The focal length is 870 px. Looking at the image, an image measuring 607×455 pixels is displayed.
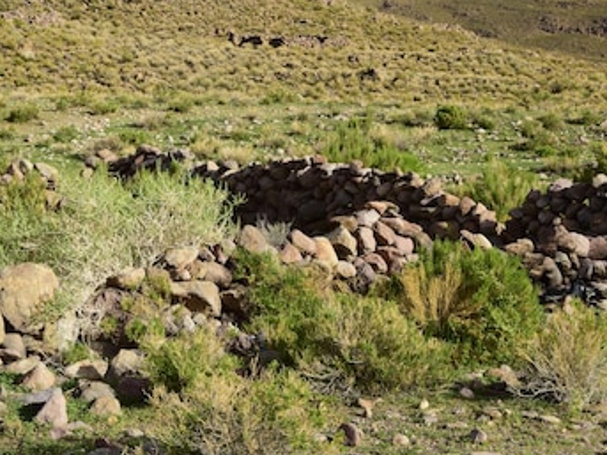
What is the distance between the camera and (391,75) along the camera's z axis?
35.0 m

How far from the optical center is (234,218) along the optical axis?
13.1 metres

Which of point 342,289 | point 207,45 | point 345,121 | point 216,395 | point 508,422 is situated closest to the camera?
point 216,395

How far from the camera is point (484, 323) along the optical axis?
277 inches

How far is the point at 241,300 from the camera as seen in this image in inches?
306

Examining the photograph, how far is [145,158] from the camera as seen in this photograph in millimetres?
15833

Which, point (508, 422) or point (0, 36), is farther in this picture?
point (0, 36)

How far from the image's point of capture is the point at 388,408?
601 centimetres

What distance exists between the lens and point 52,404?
18.3 feet

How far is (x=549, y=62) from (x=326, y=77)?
1454cm

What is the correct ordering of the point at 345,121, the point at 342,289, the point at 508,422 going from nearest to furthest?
the point at 508,422 < the point at 342,289 < the point at 345,121

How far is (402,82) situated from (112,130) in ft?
53.1

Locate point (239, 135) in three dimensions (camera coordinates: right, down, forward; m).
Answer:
(-1.40, -2.03, 18.98)

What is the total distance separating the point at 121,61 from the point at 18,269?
31.6 metres

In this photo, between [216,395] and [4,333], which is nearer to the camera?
[216,395]

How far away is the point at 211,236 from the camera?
9071 millimetres

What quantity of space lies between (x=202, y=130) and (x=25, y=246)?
12188mm

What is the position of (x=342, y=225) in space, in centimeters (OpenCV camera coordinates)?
(43, -2, 955)

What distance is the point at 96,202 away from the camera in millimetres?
8389

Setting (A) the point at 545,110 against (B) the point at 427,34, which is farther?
(B) the point at 427,34

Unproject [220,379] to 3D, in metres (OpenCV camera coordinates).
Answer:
(-0.47, 0.86, 4.92)

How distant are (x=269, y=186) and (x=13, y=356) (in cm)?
700

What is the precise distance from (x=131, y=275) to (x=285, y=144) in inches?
426
